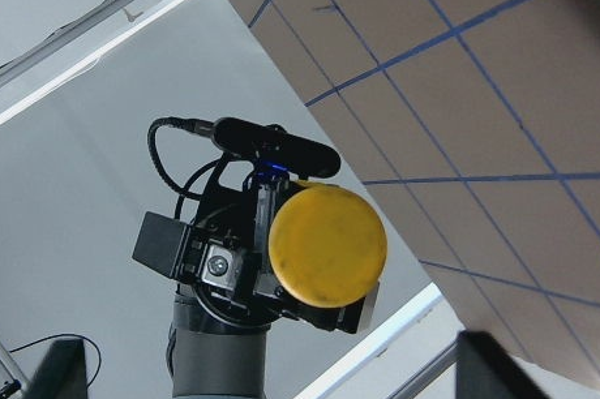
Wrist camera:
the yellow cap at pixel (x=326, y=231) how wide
About 3.9 centimeters
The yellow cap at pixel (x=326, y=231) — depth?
About 20.1 centimeters
